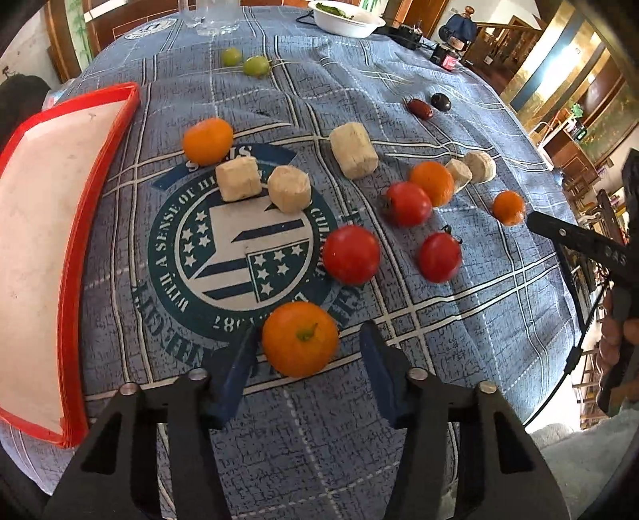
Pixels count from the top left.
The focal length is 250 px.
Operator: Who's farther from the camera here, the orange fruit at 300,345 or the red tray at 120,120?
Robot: The red tray is the more distant one.
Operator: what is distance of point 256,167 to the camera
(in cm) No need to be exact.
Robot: Roughly 14 cm from the viewpoint.
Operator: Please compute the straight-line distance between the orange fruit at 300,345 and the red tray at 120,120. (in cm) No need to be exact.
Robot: Estimated: 22 cm.
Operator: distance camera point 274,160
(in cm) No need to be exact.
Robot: That's 17 cm.
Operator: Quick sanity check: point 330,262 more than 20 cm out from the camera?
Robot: No.
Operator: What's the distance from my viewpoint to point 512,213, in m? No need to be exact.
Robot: 0.17 m or so.
